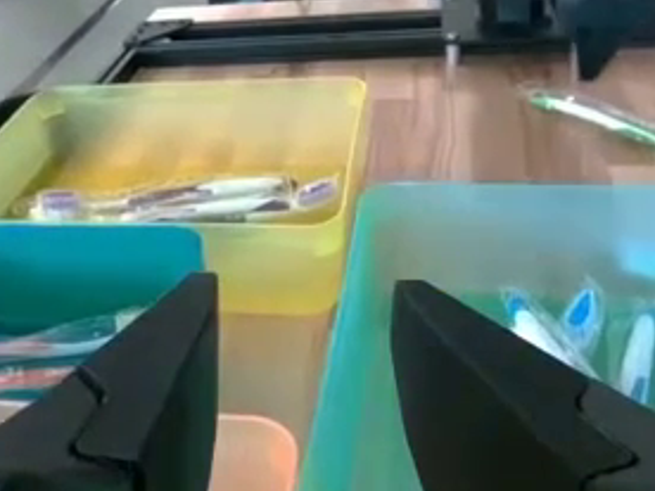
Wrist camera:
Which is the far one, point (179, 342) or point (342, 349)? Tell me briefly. Between point (179, 342) and point (342, 349), the object deeper in the scene is point (342, 349).
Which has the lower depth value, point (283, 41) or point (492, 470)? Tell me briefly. Point (283, 41) and point (492, 470) differ in depth, and the closer of them is point (492, 470).
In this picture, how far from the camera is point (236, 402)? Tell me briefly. The estimated depth of point (236, 402) from the camera is 39.6 centimeters.
